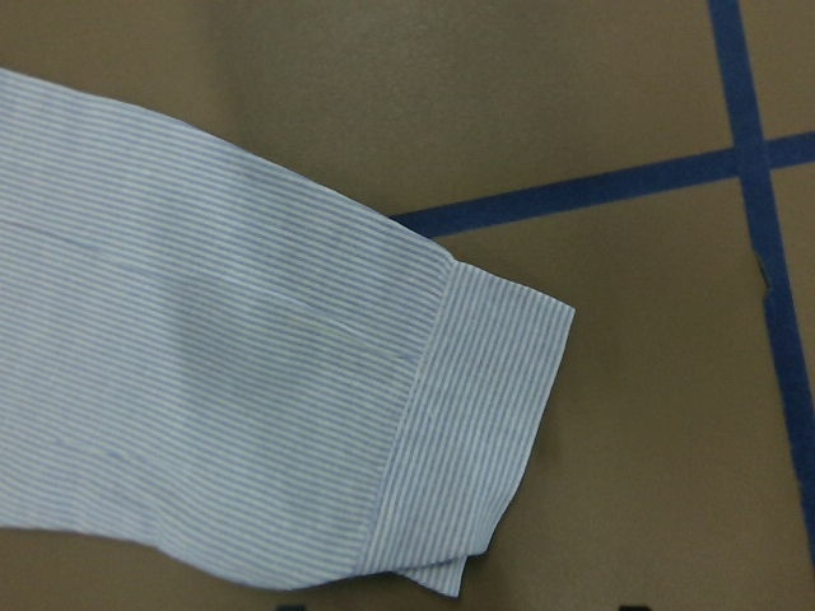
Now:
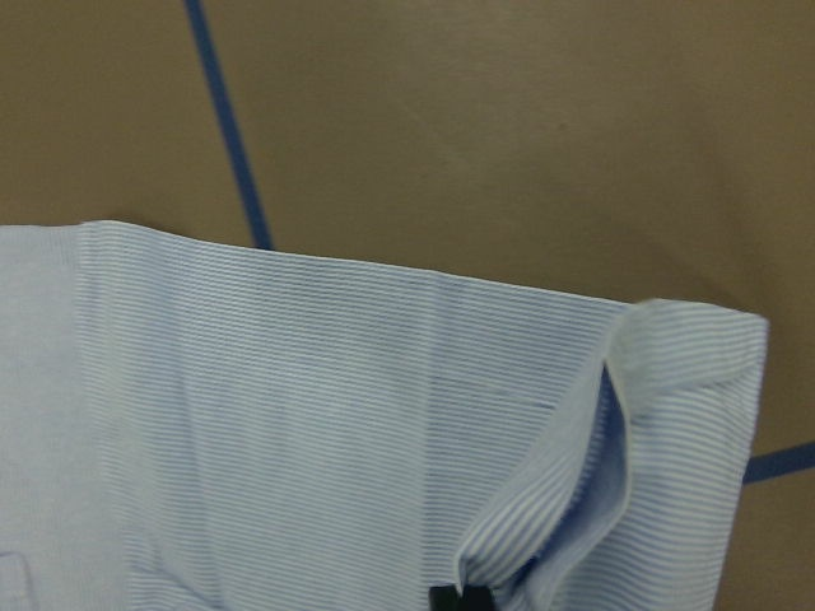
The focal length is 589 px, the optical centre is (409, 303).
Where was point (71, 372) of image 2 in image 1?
out of view
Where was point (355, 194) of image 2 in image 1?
out of view
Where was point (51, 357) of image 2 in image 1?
out of view
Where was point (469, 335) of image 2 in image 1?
out of view
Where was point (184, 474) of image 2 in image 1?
out of view
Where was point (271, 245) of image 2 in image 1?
out of view
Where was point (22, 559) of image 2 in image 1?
out of view
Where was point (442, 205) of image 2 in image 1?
out of view
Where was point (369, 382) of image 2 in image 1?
out of view
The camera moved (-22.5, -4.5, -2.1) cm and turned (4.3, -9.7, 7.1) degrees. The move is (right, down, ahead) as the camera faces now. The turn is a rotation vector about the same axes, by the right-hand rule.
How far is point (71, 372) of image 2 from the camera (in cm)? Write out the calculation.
Same point in image 1: out of view, so can't triangulate
Depth ~ 31.6 cm
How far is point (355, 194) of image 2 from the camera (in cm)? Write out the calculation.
Same point in image 1: out of view, so can't triangulate
Depth ~ 29.1 cm
